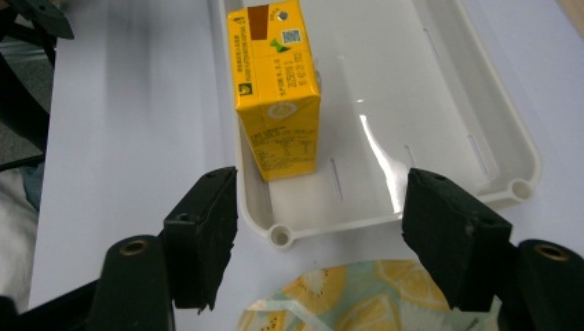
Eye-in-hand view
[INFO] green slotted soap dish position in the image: No green slotted soap dish visible.
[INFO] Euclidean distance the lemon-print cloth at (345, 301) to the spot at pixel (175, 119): 204mm.
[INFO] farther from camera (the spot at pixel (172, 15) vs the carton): The spot at pixel (172, 15).
